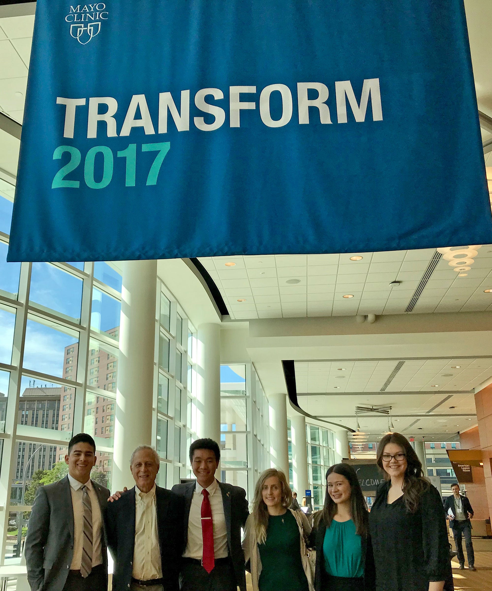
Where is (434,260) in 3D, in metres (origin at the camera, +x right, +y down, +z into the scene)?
(3.40, -0.63, 10.15)

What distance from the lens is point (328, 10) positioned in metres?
2.37

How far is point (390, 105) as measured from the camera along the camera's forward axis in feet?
7.23

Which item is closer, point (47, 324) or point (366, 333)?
point (47, 324)

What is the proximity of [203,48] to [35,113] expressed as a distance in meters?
0.74

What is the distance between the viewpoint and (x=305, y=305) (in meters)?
13.1

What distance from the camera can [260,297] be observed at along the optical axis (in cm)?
1250

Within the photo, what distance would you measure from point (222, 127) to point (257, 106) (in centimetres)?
16

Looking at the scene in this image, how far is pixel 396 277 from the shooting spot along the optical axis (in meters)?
11.2

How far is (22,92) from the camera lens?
5969 millimetres

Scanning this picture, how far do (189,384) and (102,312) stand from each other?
18.1 ft

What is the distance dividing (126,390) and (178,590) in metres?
4.31

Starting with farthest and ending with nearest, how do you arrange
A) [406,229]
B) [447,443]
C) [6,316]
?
[447,443], [6,316], [406,229]

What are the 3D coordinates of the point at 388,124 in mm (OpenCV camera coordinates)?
(553, -661, 2178)

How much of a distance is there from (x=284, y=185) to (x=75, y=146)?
0.84m

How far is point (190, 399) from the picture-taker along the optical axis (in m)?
14.2

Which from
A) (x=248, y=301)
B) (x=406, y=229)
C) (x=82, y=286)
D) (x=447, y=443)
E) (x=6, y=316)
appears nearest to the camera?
(x=406, y=229)

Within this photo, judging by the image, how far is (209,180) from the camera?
221 cm

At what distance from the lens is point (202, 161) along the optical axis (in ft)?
7.29

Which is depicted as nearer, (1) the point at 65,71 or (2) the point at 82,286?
(1) the point at 65,71

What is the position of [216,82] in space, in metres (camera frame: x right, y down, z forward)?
(-0.12, -0.87, 2.29)

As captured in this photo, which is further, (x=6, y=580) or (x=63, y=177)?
(x=6, y=580)

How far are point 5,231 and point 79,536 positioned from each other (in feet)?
15.8
